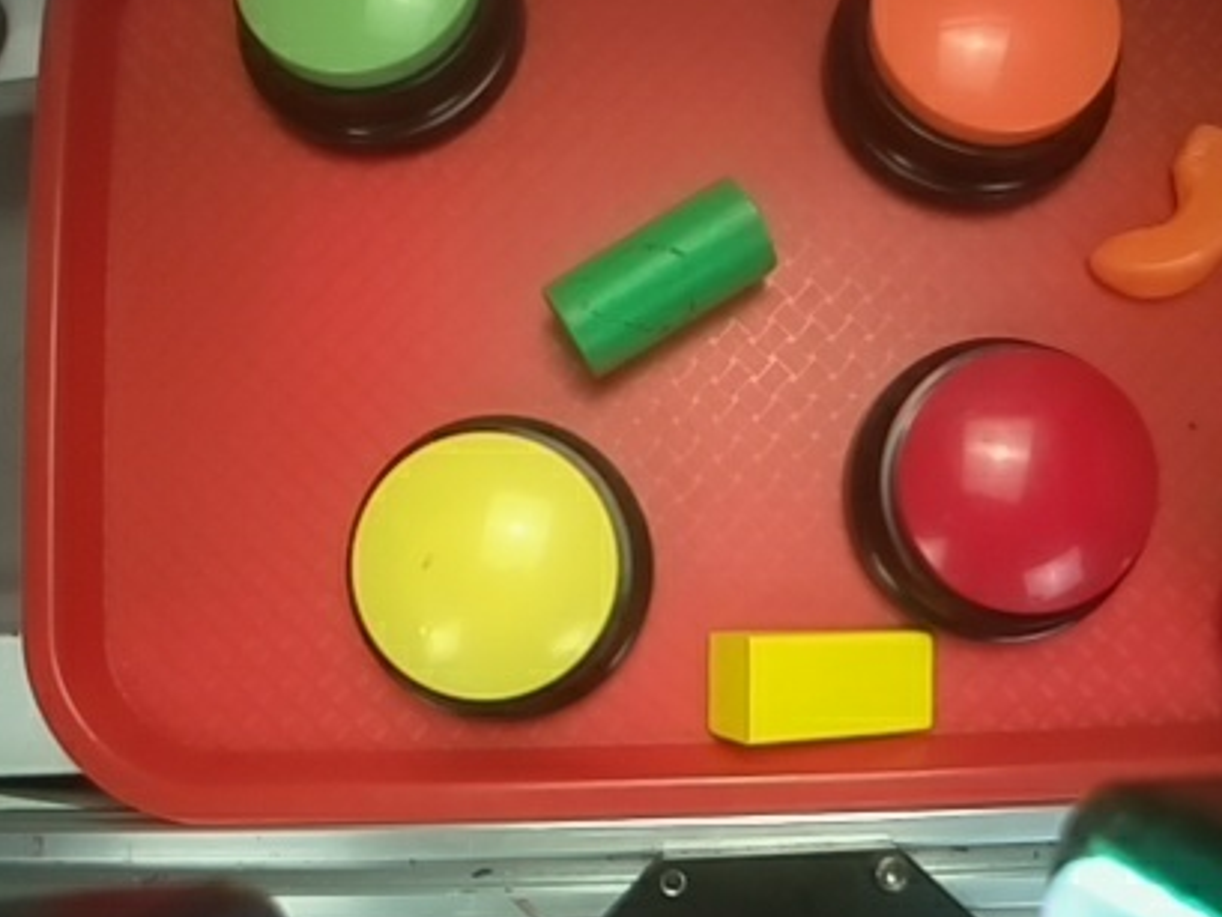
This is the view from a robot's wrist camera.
Teleop here, how wide is the red button at column 1014, row 482 so I can set the jaws? Use centimetres. Digits only.
7.3
Find the tray. Give the pixel, then the depth in centimetres.
column 115, row 455, 29.0 cm
